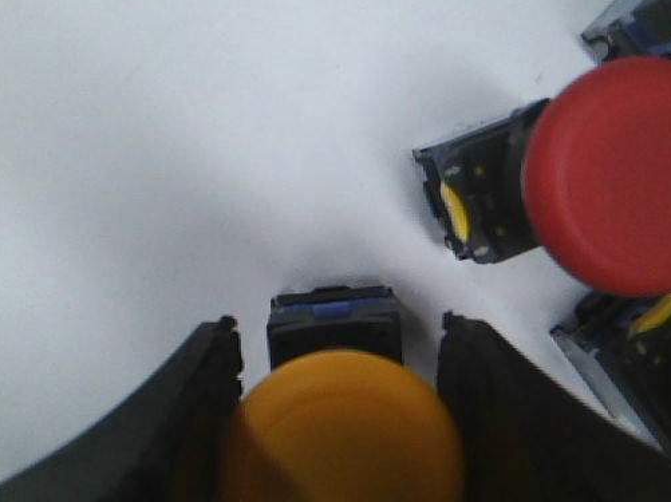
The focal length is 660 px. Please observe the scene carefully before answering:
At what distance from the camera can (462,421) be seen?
4.52 inches

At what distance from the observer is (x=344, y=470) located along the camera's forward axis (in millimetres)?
97

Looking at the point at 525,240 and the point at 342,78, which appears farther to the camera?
the point at 342,78

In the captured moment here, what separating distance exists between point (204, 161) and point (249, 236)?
2.3 cm

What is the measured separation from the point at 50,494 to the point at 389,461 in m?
0.05

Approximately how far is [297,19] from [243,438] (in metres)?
0.11

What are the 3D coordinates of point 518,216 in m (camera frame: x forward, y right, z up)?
(0.139, 0.039, 0.007)

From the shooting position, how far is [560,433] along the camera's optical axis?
0.08 m

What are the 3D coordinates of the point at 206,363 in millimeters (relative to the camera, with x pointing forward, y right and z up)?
(109, -21, -18)

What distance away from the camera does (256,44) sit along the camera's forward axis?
16.8 centimetres

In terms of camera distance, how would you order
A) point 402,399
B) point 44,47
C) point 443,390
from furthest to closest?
point 44,47 → point 443,390 → point 402,399

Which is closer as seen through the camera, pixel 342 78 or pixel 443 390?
pixel 443 390

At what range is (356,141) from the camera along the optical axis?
174 mm

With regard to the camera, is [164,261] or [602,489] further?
[164,261]

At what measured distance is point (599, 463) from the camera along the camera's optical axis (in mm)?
76

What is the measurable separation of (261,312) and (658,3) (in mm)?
121

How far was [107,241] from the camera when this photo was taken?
0.552 ft

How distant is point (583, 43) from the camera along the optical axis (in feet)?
0.59

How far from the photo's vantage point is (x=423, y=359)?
0.18 meters

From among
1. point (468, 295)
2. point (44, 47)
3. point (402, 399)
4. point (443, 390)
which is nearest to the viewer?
point (402, 399)

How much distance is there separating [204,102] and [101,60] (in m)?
0.03

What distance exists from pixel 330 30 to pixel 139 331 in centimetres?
9.3

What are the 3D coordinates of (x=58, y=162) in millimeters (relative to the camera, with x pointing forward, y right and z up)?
(165, -69, 22)
